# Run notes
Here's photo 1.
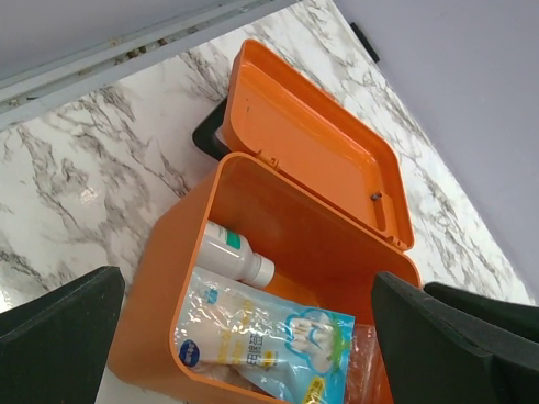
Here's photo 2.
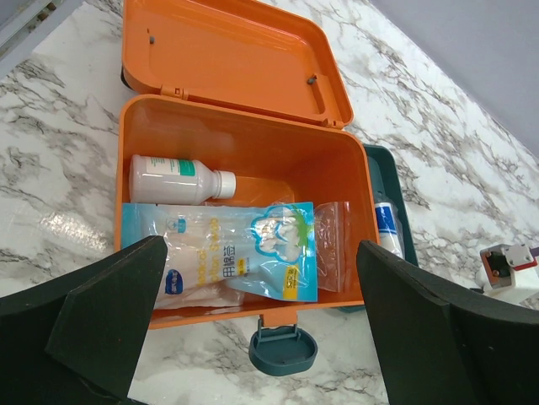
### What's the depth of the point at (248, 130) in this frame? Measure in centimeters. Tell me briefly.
The point at (248, 130) sits about 28.7 cm away.

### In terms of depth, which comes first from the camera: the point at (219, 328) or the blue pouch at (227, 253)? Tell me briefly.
The blue pouch at (227, 253) is in front.

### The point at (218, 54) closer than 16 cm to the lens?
no

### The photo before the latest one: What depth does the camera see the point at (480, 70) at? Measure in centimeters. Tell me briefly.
I'd estimate 69.1 cm.

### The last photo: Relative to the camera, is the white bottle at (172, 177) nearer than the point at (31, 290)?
no

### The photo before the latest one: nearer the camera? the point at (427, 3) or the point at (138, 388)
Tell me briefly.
The point at (138, 388) is nearer the lens.

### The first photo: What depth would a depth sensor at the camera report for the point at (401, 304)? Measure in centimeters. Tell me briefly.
11.7 cm.

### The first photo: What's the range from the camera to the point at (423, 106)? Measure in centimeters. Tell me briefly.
Its depth is about 76.7 cm.

